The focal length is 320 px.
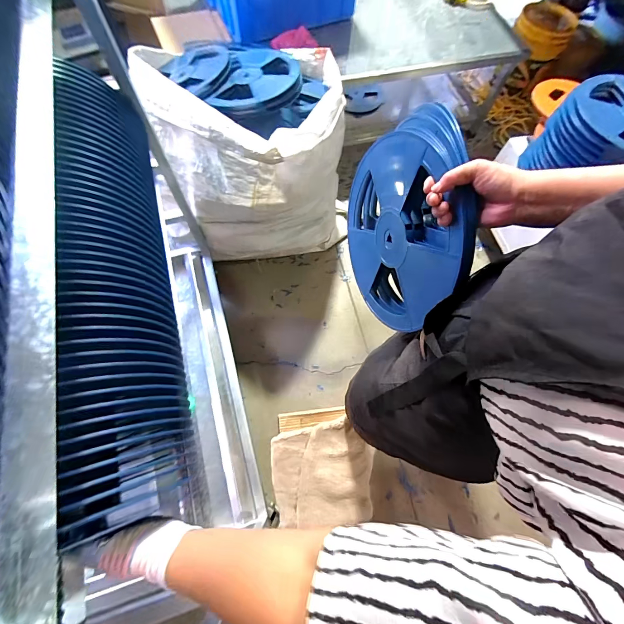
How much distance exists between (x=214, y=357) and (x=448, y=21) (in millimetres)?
1666

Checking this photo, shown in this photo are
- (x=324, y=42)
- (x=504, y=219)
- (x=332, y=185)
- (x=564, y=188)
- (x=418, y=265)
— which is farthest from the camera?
(x=324, y=42)

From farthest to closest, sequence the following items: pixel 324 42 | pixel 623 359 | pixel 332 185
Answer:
pixel 324 42, pixel 332 185, pixel 623 359

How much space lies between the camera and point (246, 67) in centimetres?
97.6

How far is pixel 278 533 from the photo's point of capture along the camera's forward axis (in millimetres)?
316

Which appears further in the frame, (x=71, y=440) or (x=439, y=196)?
(x=71, y=440)

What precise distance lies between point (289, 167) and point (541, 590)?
0.967 meters

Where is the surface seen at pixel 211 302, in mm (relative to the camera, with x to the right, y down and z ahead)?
(-365, -34, 1168)

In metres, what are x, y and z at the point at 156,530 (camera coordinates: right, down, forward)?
(-0.186, 0.261, 0.383)

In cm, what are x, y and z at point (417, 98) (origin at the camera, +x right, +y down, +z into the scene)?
(58.9, -118.9, 178.7)

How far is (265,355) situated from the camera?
124.5 cm

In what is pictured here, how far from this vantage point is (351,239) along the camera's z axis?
674 millimetres

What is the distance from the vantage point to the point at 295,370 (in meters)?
1.254

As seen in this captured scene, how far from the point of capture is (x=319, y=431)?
0.905 meters

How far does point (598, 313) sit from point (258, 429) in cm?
109.1

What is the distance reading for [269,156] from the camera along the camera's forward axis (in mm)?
830

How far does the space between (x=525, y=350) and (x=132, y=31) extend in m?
2.119

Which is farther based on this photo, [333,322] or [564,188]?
[333,322]

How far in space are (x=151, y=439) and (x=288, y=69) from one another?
1.036 metres

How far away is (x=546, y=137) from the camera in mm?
863

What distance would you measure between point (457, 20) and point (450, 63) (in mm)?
256

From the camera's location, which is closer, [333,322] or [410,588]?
[410,588]

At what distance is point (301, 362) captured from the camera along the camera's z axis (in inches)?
49.72
